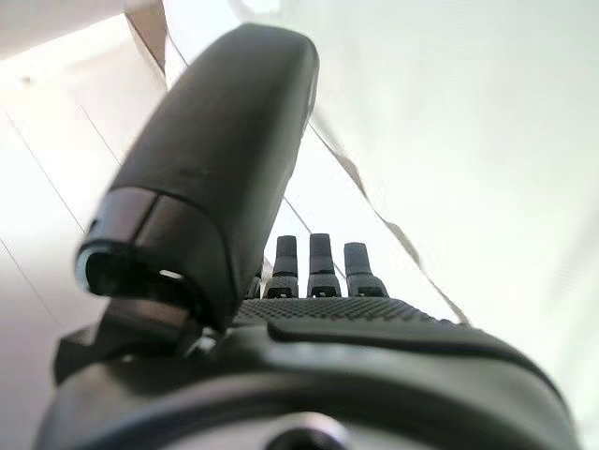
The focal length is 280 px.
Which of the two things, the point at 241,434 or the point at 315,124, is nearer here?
the point at 241,434

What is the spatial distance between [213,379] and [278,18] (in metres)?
0.536

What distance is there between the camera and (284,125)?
0.233 feet

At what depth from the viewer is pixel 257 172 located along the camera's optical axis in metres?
0.063

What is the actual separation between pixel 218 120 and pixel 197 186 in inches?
0.68

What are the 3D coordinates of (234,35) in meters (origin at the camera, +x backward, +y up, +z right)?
(-0.078, 0.051, -0.011)

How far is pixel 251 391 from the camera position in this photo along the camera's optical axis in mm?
46

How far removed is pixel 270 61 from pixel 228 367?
0.235 feet

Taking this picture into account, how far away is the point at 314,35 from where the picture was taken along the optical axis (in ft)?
1.330

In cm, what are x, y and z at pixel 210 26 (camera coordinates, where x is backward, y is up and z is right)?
(-71.4, 49.1, -16.6)

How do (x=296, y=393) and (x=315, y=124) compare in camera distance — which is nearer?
(x=296, y=393)

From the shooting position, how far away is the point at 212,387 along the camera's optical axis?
0.150ft

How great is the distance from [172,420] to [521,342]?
0.511 m

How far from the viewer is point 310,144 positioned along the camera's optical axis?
57.4 centimetres

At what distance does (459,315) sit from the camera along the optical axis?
0.469m

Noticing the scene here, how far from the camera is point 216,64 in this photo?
0.070 meters

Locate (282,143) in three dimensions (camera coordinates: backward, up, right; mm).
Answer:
(-70, 20, 1)

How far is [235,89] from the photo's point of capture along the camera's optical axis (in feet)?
0.218

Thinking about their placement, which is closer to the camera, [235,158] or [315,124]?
[235,158]

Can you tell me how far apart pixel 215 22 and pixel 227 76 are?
764 mm

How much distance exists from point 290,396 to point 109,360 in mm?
31
